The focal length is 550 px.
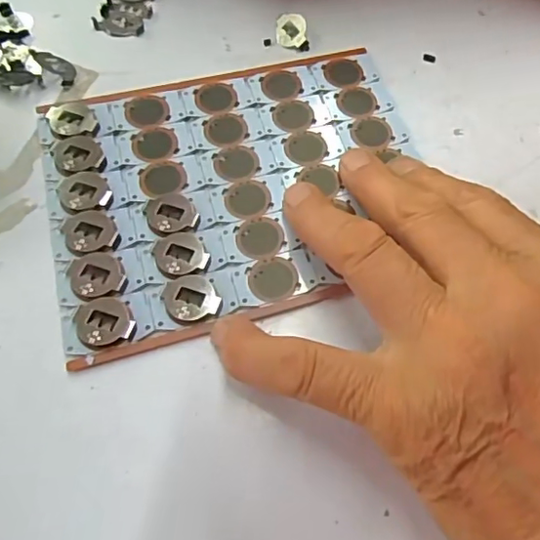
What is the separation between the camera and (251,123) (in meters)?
0.237

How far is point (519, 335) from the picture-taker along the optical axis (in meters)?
0.139

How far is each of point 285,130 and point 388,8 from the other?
99mm

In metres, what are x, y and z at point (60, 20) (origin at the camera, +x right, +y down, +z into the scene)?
(-0.102, -0.122, 0.269)

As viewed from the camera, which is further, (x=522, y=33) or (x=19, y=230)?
(x=522, y=33)

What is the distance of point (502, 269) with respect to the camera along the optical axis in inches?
5.98

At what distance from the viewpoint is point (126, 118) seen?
0.237 meters

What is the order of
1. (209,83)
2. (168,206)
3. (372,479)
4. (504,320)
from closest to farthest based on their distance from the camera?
(504,320) → (372,479) → (168,206) → (209,83)

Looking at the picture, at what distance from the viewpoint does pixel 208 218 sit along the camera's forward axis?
8.57 inches

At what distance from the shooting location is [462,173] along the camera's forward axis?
0.227 meters

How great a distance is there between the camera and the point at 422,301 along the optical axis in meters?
0.156

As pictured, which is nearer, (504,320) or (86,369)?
(504,320)

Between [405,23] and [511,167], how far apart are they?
9.5 cm

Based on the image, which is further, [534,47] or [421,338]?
[534,47]

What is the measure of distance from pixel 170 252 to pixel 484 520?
13.3 centimetres

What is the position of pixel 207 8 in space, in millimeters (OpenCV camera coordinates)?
(-31, -132, 272)

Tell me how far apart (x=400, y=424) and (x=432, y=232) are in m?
0.060

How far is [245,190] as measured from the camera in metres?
0.223

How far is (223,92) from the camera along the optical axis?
0.800ft

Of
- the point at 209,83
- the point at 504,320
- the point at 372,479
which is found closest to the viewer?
the point at 504,320

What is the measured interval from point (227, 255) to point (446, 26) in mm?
169

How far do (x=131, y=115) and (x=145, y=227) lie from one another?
0.055 meters

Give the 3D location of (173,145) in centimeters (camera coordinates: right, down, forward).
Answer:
(-4.0, -5.3, 23.3)
